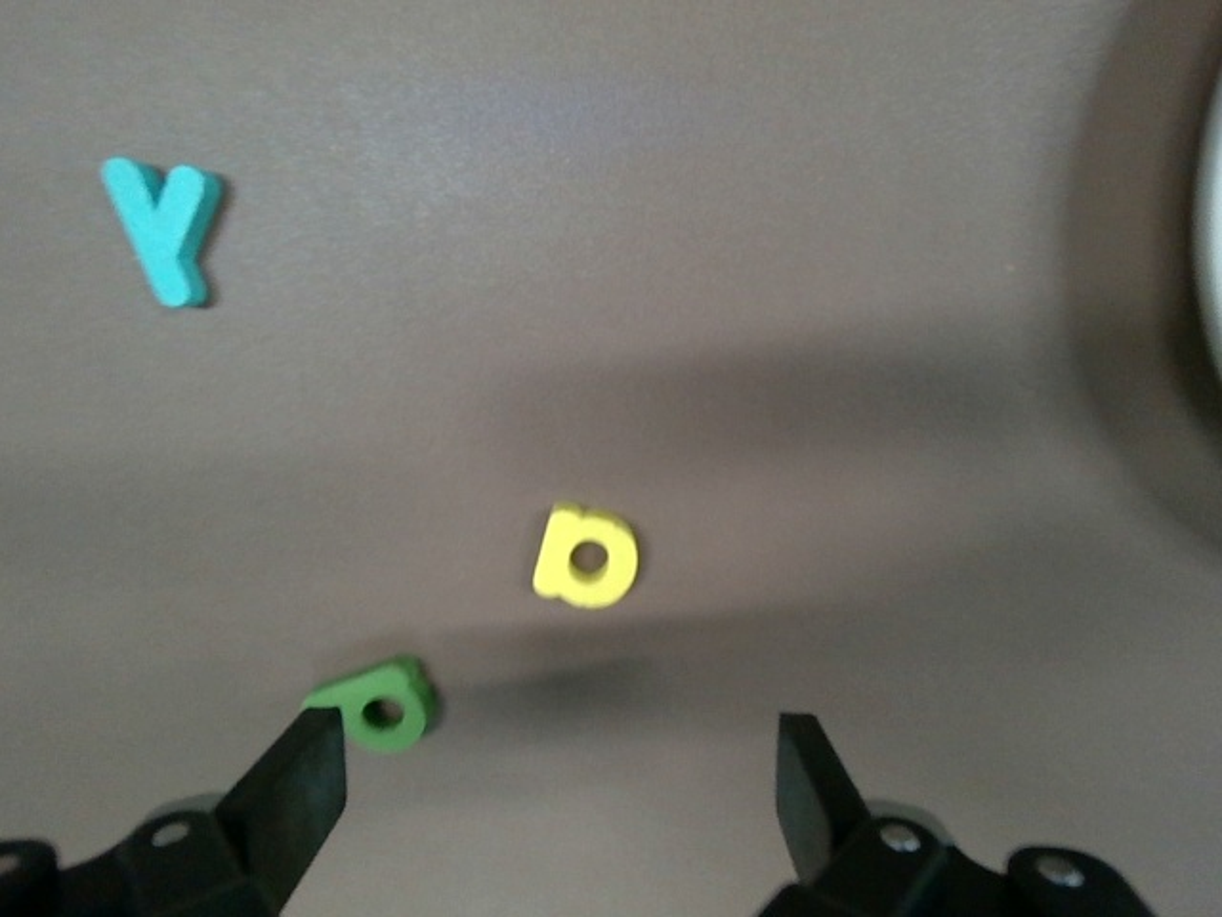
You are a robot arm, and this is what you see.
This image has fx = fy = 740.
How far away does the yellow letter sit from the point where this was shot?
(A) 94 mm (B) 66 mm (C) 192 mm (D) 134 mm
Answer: C
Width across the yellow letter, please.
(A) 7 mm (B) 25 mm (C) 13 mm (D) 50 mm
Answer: B
